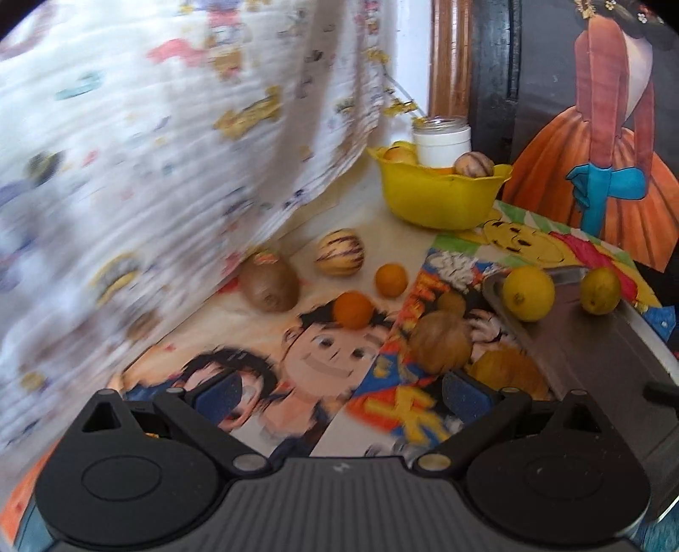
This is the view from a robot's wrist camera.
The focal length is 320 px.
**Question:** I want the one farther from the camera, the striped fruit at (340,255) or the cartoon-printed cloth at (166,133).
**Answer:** The striped fruit.

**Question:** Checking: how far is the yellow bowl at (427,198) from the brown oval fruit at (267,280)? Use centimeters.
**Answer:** 24.2 centimetres.

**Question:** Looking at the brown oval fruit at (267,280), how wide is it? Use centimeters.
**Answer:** 5.8 centimetres.

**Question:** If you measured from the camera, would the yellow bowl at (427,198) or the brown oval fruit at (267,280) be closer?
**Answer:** The brown oval fruit.

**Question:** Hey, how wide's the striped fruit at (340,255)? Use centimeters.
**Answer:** 4.7 centimetres.

